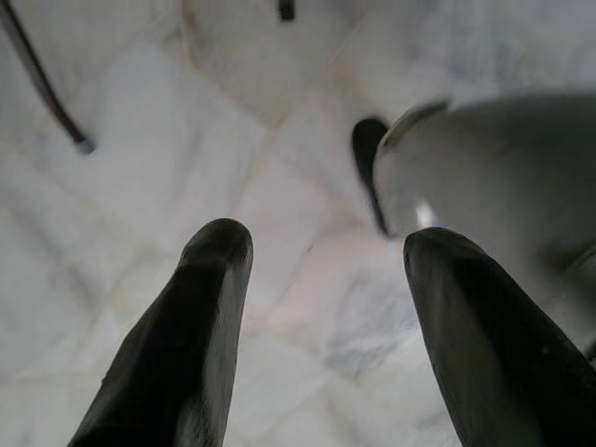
Operator: From the camera, how far is point <50, 280>?
Robot: Approx. 68.1 centimetres.
Operator: From the camera, how far is point <456, 291>?
Robot: Approx. 7.2 centimetres.
Operator: From the camera, how far is point <526, 42>?
Robot: Approx. 54.2 centimetres.
Operator: From the camera, how far is point <547, 320>?
Robot: Approx. 6.5 centimetres.
